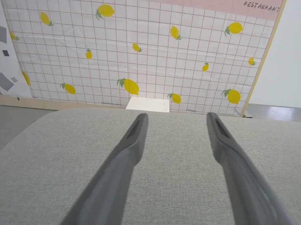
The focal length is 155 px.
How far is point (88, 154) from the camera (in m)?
0.244
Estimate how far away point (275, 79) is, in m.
1.047
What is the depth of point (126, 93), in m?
0.882
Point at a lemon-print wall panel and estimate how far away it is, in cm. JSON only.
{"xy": [146, 56], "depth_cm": 77.8}
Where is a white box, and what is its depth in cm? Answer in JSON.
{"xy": [148, 104], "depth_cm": 83.6}
